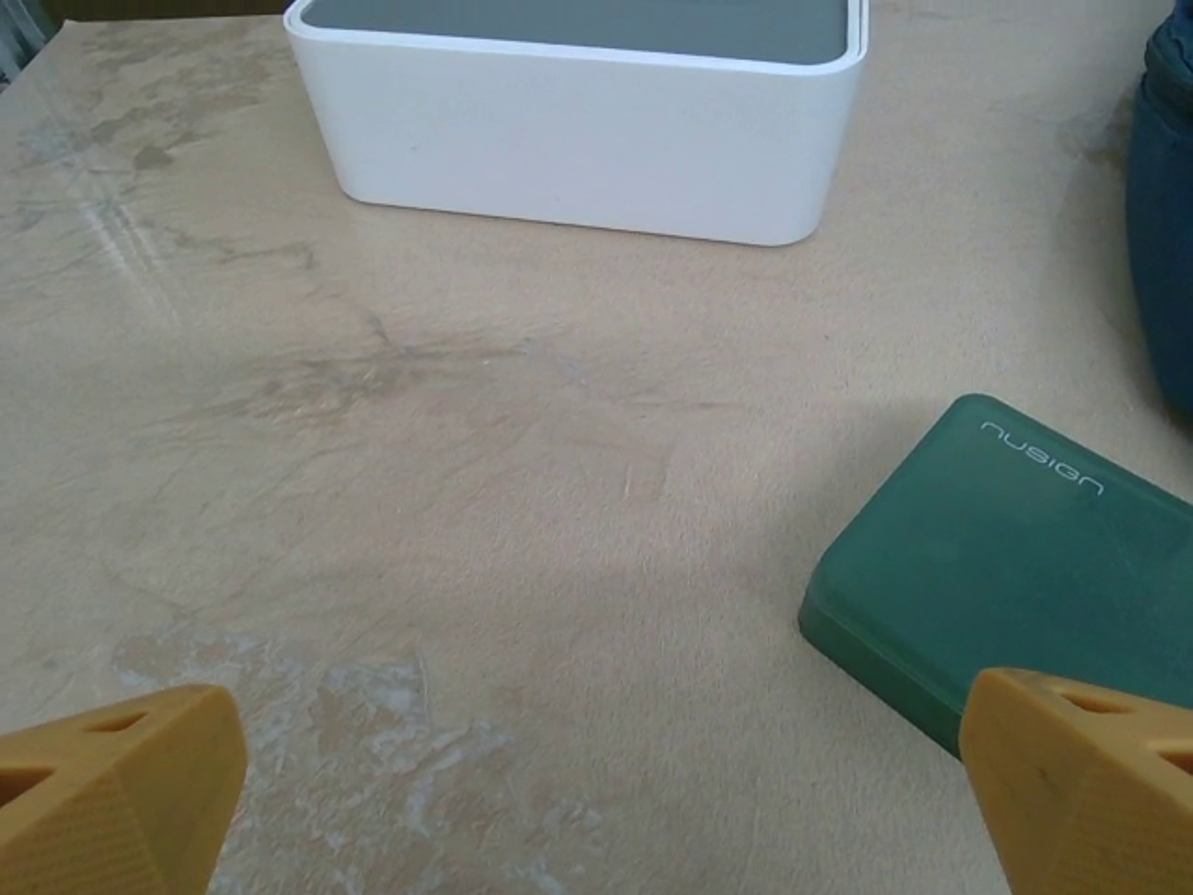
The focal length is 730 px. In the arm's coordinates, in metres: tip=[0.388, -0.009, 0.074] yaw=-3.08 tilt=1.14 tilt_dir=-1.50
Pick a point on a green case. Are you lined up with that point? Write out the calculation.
Green case: pixel (1009, 549)
Where the gripper would land if lowered vertically: (612, 824)
Error right in the picture ≈ 0.081 m
Error up in the picture ≈ 0.045 m
Picture right, in the arm's axes = (cos(yaw), sin(yaw)) = (cos(-3.08), sin(-3.08)) = (-0.998, -0.062)
Picture up, in the arm's axes = (-sin(yaw), cos(yaw)) = (0.062, -0.998)
Move = error right · picture right + error up · picture up = 0.081 · (-0.998, -0.062) + 0.045 · (0.062, -0.998) = (-0.078, -0.050) m
New position = tip + move = (0.388, -0.009) + (-0.078, -0.050) = (0.310, -0.059) m
Distance to move = √((-0.078)² + (-0.050)²) = 0.093 m
Lined up (within 0.02 m)? 0.093 ≥ 0.02, so no
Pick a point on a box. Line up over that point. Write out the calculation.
Box: pixel (653, 116)
Where the gripper would land if lowered vertically: (612, 824)
Error right in the picture ≈ 0.015 m
Error up in the picture ≈ 0.181 m
Picture right, in the arm's axes = (cos(yaw), sin(yaw)) = (cos(-3.08), sin(-3.08)) = (-0.998, -0.062)
Picture up, in the arm's axes = (-sin(yaw), cos(yaw)) = (0.062, -0.998)
Move = error right · picture right + error up · picture up = 0.015 · (-0.998, -0.062) + 0.181 · (0.062, -0.998) = (-0.004, -0.182) m
New position = tip + move = (0.388, -0.009) + (-0.004, -0.182) = (0.384, -0.191) m
Distance to move = √((-0.004)² + (-0.182)²) = 0.182 m
Lined up already (within 0.02 m)? 0.182 ≥ 0.02, so no
